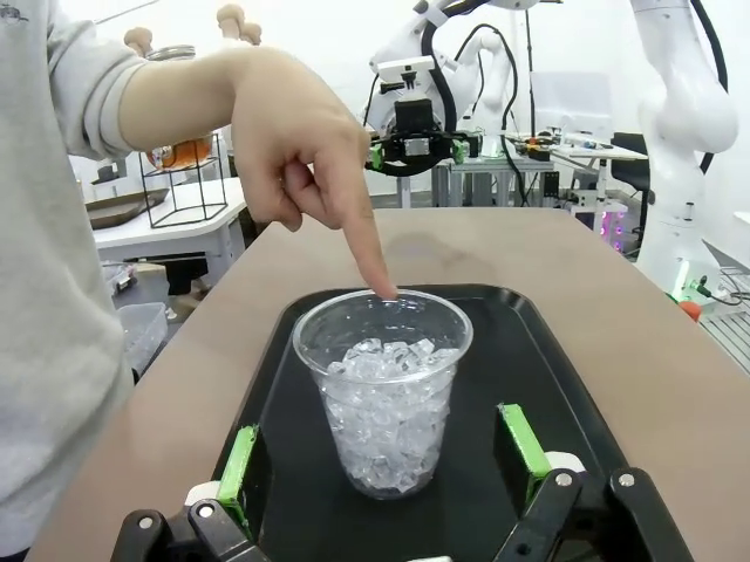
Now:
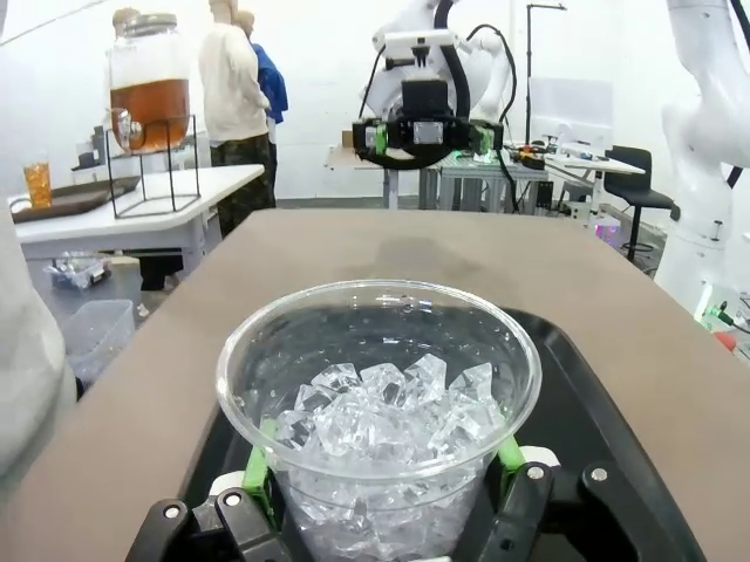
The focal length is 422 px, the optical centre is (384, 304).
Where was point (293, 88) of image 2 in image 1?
hidden
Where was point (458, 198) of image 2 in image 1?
[470, 192]
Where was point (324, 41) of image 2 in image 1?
[330, 45]
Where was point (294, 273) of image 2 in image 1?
[316, 267]
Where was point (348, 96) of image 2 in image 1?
[358, 98]
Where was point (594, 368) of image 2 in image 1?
[557, 329]
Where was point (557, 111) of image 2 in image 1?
[559, 104]
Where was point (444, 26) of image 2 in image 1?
[429, 50]
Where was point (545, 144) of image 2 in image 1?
[551, 135]
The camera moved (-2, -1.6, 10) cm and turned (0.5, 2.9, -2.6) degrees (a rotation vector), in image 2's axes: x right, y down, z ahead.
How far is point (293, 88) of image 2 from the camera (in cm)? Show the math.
Match in image 1: hidden, so can't triangulate
Depth by eye ≈ 362.1 cm
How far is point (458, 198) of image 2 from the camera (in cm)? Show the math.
Match in image 1: (470, 192)
Lens distortion: small
With the camera's turn undone = (470, 192) rotated by (-0.5, -2.9, 2.6) degrees = (453, 200)
Disparity in x = 453 - 458 = -5 px, too small to triangulate
Depth by eye ≈ 264.0 cm
